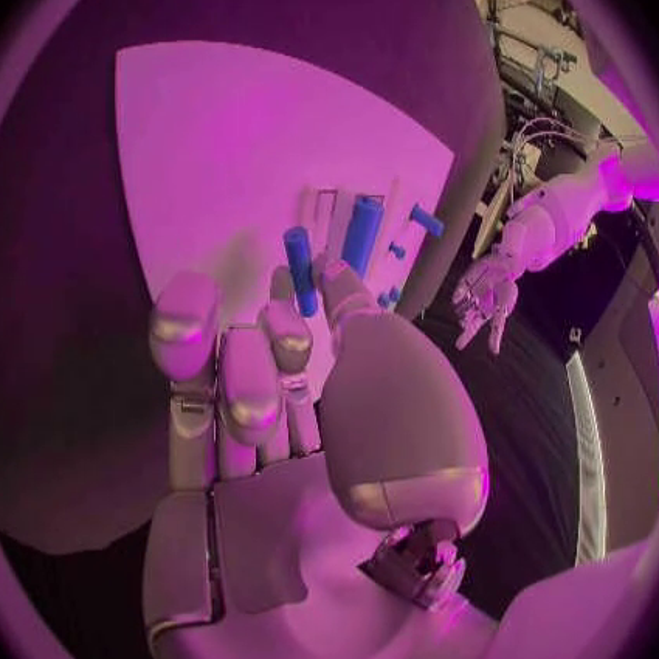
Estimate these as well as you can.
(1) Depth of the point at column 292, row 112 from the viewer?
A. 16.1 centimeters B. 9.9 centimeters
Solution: B
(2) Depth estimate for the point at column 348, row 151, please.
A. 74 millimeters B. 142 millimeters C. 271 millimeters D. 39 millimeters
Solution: B
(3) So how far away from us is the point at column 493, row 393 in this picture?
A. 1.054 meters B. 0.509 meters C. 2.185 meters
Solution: A
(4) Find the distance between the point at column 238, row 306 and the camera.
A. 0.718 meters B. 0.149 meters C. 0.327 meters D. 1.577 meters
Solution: B
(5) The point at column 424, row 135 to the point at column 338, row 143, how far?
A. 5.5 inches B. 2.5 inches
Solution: A
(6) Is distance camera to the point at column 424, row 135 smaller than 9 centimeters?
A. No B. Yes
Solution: A
